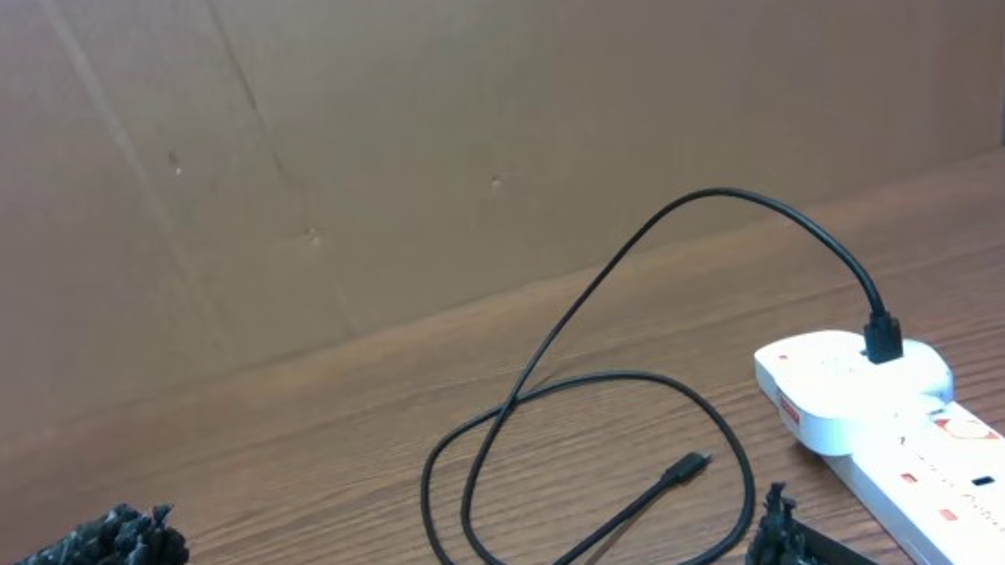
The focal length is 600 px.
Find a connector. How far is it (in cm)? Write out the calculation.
Location: (883, 332)
Edge pixels: (883, 313), (883, 362)
Size in pixels = 362 - 313 = 49 px
Real size ≈ 2.4 cm
Depth = focal length · real size / size in pixels = 600 · 2.4 / 49 = 29.4 cm
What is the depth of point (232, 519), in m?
0.434
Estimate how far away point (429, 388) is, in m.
0.512
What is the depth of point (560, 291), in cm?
59.2
